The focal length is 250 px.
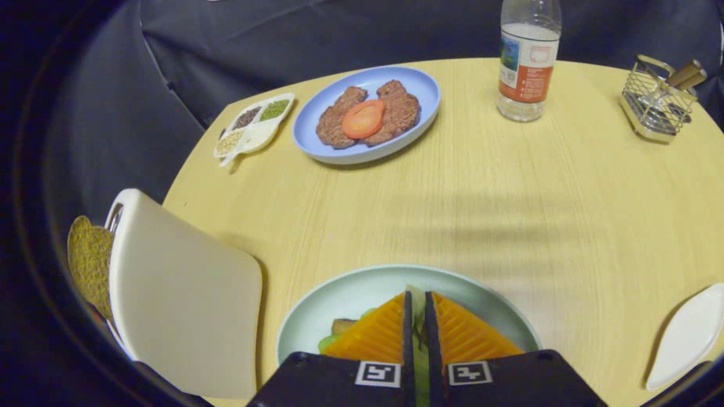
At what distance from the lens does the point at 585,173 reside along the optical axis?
187 mm

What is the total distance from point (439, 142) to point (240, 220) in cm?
27.6

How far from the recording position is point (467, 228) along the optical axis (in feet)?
0.682

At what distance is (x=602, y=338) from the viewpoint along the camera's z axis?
9.9cm

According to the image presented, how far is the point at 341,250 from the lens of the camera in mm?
237

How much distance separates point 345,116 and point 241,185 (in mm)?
193

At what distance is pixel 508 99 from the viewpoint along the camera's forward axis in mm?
234

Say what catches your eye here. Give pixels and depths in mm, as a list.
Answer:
- pale green plate (319,308): 189 mm

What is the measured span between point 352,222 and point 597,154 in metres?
0.296

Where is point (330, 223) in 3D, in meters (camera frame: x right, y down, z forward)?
(-0.033, 0.024, 0.260)

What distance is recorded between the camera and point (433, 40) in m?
0.427

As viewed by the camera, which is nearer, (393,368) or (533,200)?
(393,368)

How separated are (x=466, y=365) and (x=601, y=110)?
39.9 cm

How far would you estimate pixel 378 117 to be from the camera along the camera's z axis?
0.291 m

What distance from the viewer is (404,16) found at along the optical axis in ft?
1.264

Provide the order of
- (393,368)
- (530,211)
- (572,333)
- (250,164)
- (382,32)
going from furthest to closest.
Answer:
(382,32), (250,164), (530,211), (572,333), (393,368)

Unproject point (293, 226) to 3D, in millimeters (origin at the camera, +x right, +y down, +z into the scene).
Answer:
(-77, 29, 274)

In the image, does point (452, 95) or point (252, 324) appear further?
point (452, 95)
